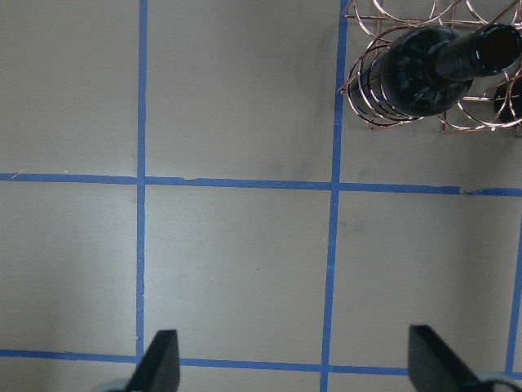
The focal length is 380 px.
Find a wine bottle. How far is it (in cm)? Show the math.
Position in the image: (421, 77)
Edge pixels: (409, 31), (458, 100)
Size in pixels = √((458 - 409)² + (100 - 31)²) = 85 px
Real size ≈ 6.6 cm
Distance = focal length · real size / size in pixels = 380 · 6.6 / 85 = 29.5 cm
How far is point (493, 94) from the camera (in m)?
0.449
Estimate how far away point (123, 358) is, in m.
0.501
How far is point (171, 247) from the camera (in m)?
0.484
